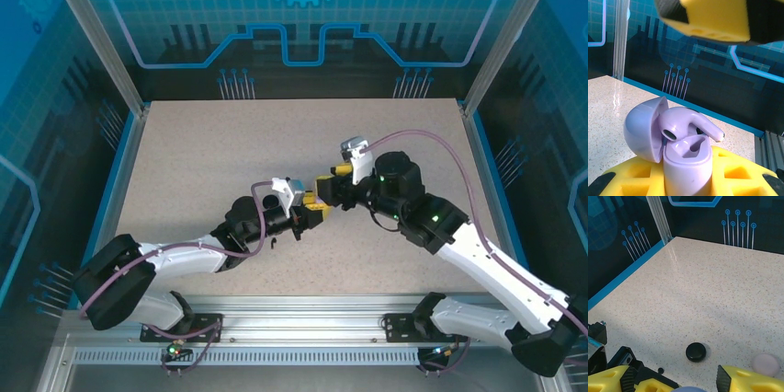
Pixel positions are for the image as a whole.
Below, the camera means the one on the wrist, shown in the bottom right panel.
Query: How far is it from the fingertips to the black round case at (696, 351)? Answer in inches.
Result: 13.4
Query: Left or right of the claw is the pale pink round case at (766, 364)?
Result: right
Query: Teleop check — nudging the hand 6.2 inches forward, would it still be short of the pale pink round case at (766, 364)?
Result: Yes.
